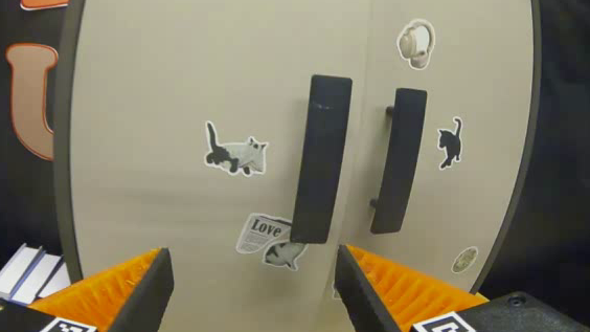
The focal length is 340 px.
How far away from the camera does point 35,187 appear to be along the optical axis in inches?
25.61

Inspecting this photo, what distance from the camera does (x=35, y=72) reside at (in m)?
0.577

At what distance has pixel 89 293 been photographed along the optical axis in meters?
0.101

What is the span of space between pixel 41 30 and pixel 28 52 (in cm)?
6.8

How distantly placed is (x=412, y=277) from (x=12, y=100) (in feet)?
2.863

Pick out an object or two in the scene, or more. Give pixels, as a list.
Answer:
- cabinet (217, 23)

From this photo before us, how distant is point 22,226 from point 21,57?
50.3 centimetres

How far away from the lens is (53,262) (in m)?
0.402

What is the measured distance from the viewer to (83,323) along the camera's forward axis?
82 millimetres

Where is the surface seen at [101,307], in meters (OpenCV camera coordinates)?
(-0.064, 0.062, 0.095)

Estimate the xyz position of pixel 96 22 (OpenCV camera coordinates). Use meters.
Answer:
(-0.163, -0.126, 0.215)

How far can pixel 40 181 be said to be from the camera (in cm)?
65.0

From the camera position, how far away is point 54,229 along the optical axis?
0.694 meters

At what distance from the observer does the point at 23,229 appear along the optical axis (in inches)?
26.23
